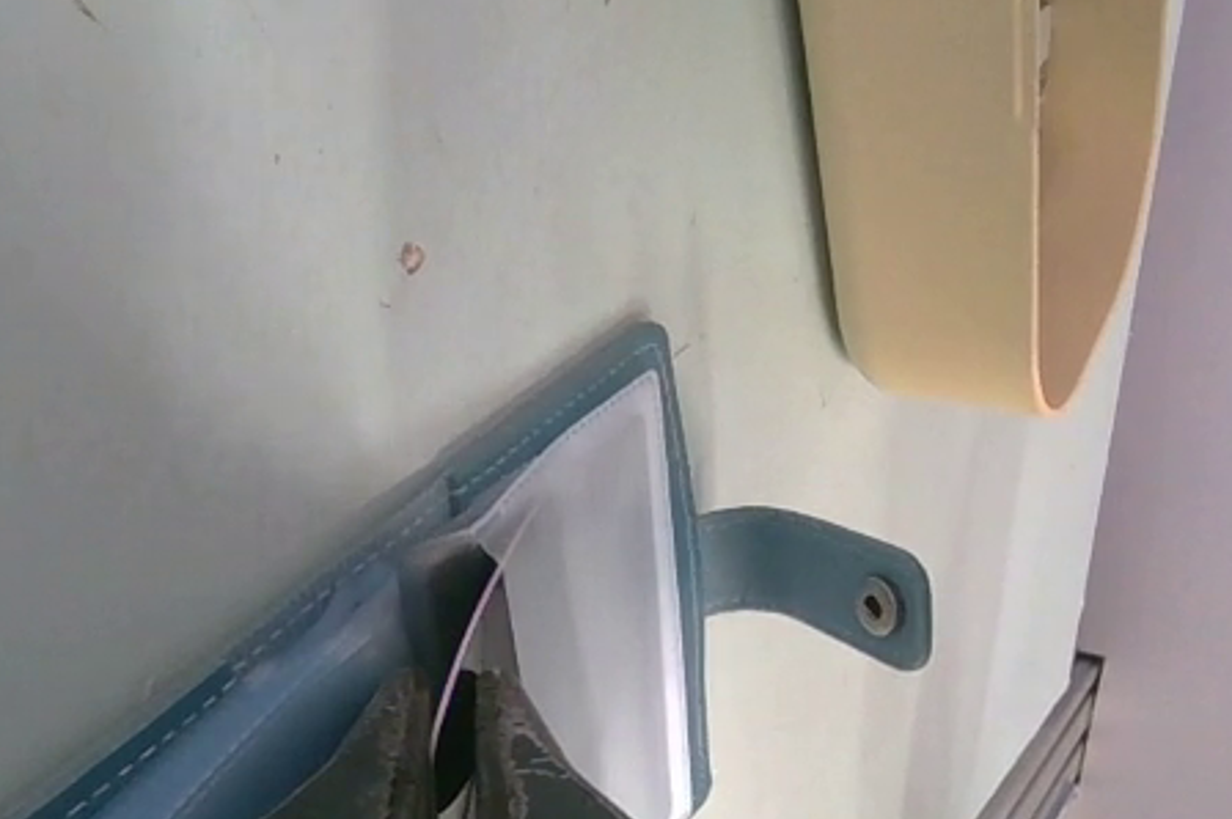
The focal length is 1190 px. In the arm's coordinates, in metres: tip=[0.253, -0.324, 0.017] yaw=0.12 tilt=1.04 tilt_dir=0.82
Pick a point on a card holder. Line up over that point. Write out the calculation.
Card holder: pixel (556, 493)
Spot straight below the gripper: (377, 672)
Gap right in the image ≈ 0.038 m
Gap up in the image ≈ 0.018 m
Image right, in the arm's axes = (cos(yaw), sin(yaw)) = (cos(0.12), sin(0.12)) = (0.993, 0.120)
Image up, in the arm's axes = (-sin(yaw), cos(yaw)) = (-0.120, 0.993)
Move = gap right × image right + gap up × image up = 0.038 × (0.993, 0.120) + 0.018 × (-0.120, 0.993) = (0.036, 0.022) m
New position = tip + move = (0.253, -0.324) + (0.036, 0.022) = (0.289, -0.302) m
Distance to move = √(0.036² + 0.022²) = 0.042 m
Lined up to begin with (within 0.02 m)? 0.042 ≥ 0.02, so no
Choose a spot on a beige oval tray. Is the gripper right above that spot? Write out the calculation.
Beige oval tray: pixel (985, 177)
Spot straight below the gripper: (377, 672)
Gap right in the image ≈ 0.115 m
Gap up in the image ≈ 0.064 m
Image right, in the arm's axes = (cos(yaw), sin(yaw)) = (cos(0.12), sin(0.12)) = (0.993, 0.120)
Image up, in the arm's axes = (-sin(yaw), cos(yaw)) = (-0.120, 0.993)
Move = gap right × image right + gap up × image up = 0.115 × (0.993, 0.120) + 0.064 × (-0.120, 0.993) = (0.107, 0.077) m
New position = tip + move = (0.253, -0.324) + (0.107, 0.077) = (0.360, -0.247) m
Distance to move = √(0.107² + 0.077²) = 0.132 m
Lined up (within 0.02 m)? 0.132 ≥ 0.02, so no
